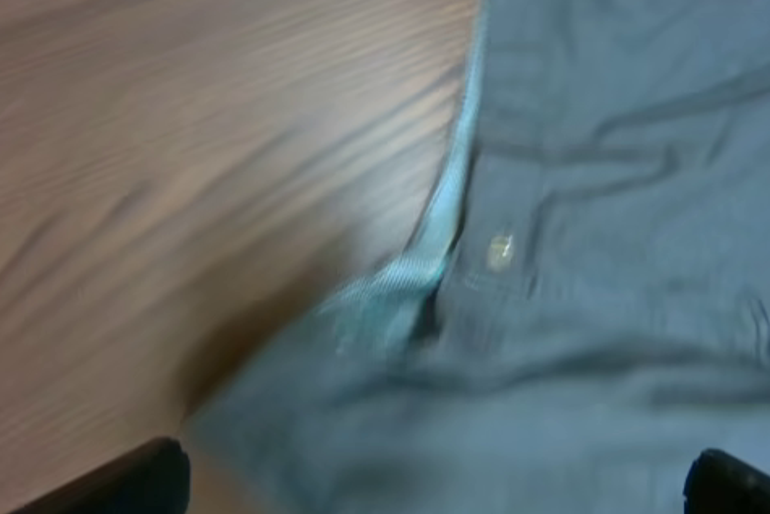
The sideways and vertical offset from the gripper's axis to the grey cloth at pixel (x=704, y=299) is 17 centimeters to the right and 9 centimeters down.
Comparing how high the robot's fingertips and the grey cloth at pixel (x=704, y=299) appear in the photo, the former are lower.
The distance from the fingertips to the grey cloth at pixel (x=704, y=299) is 30 centimeters.
